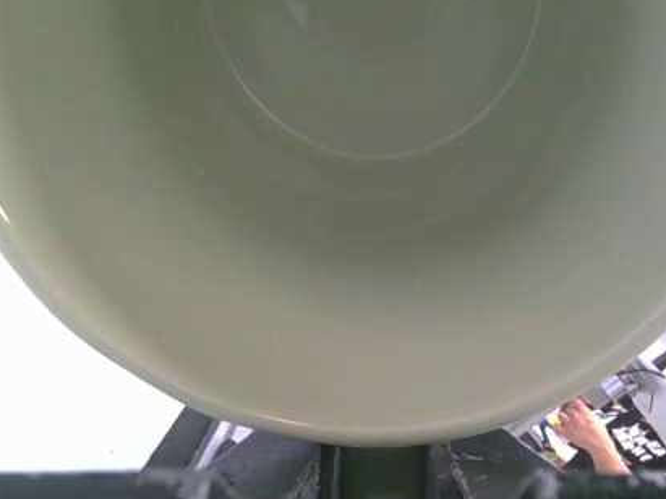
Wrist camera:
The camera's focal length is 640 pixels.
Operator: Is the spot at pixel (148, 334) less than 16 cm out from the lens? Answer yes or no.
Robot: yes
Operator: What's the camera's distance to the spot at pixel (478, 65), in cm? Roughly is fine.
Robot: It's about 14 cm away.
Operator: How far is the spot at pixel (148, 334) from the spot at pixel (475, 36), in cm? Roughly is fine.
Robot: About 9 cm.
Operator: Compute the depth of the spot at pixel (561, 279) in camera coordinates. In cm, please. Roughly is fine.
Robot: Estimated at 9 cm.
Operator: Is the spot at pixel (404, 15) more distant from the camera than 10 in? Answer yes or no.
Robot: no
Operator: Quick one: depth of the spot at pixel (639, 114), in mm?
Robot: 94 mm.
